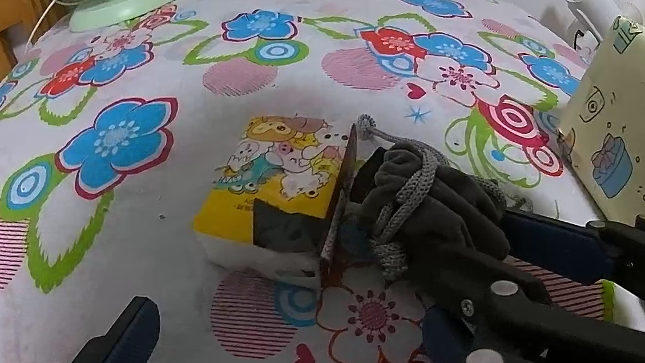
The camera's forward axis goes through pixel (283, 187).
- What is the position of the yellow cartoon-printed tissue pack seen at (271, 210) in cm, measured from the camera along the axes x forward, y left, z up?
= [12.4, 0.6, -0.2]
